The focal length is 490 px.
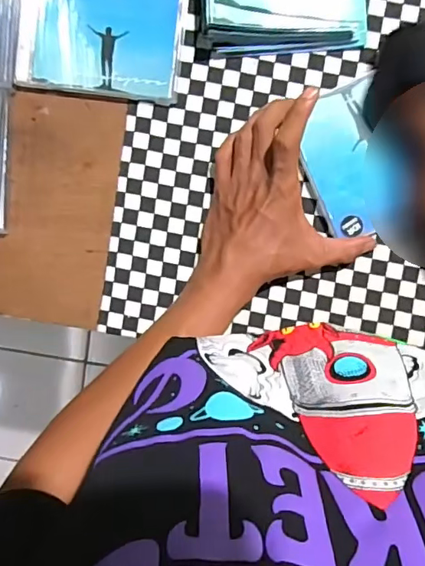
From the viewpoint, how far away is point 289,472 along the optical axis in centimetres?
21.3

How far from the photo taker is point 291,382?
291 mm

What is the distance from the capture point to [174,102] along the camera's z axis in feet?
1.406

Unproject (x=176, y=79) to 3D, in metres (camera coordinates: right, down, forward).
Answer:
(-0.031, -0.177, 0.424)

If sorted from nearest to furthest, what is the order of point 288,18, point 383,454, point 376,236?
1. point 383,454
2. point 288,18
3. point 376,236

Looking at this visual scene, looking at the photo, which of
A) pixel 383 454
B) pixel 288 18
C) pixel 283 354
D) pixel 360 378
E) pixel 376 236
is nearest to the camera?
pixel 383 454

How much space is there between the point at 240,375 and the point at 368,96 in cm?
26.1

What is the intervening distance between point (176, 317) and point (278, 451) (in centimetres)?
17.4

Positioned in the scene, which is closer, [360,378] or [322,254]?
[360,378]

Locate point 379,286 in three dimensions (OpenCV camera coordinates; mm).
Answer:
(146, 3, 424)

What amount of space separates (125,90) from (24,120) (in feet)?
0.316

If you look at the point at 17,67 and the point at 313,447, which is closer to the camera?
the point at 313,447

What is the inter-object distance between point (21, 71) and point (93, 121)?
0.247 ft

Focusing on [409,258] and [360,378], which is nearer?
[360,378]

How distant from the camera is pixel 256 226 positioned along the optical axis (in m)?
0.389

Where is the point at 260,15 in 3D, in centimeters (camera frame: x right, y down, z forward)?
(3.8, -21.3, 38.4)

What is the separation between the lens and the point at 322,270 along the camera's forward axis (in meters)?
0.428

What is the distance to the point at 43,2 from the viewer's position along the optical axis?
42.7 centimetres

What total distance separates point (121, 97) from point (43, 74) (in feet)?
0.234

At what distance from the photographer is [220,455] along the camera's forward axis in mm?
222

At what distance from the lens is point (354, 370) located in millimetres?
285

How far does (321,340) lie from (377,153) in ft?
0.611

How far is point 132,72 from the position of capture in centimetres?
42.5
